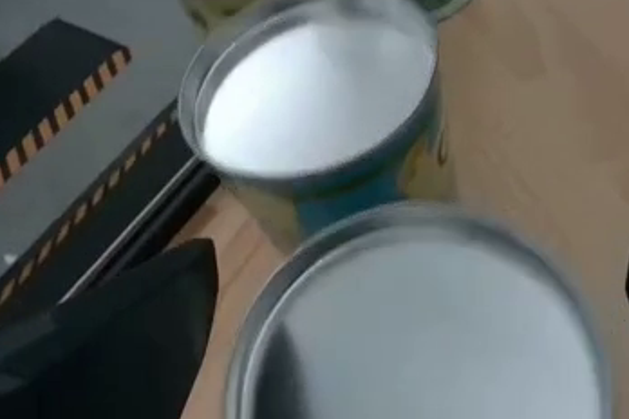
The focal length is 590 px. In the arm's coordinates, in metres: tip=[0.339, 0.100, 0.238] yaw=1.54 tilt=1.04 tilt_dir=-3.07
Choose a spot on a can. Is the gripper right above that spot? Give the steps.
Can: at (418, 347)
Spot straight below the gripper: (439, 282)
Gap right in the picture ≈ -0.004 m
Gap up in the picture ≈ -0.012 m
Picture right, in the arm's axes = (cos(yaw), sin(yaw)) = (cos(1.54), sin(1.54)) = (0.031, 1.000)
Picture up, in the arm's axes = (-sin(yaw), cos(yaw)) = (-1.000, 0.031)
Move = gap right · picture right + gap up · picture up = -0.004 · (0.031, 1.000) + (-0.012) · (-1.000, 0.031) = (0.012, -0.004) m
Goal = tip + move = (0.339, 0.100) + (0.012, -0.004) = (0.351, 0.096) m
Length of the move = √(0.012² + (-0.004)²) = 0.013 m
Lined up (within 0.02 m)? 0.013 < 0.02, so yes
